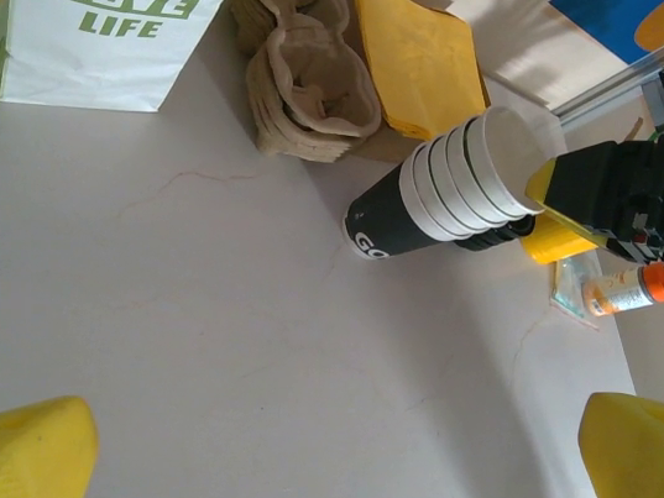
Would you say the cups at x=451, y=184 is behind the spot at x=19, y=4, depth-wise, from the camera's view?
Yes

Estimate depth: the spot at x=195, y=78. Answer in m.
0.426 meters

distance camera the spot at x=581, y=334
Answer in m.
0.687 meters

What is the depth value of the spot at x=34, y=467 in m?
0.077 meters

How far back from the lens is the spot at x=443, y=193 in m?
0.371 meters

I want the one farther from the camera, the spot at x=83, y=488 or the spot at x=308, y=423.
The spot at x=308, y=423

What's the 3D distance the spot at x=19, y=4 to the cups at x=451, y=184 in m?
0.290 meters

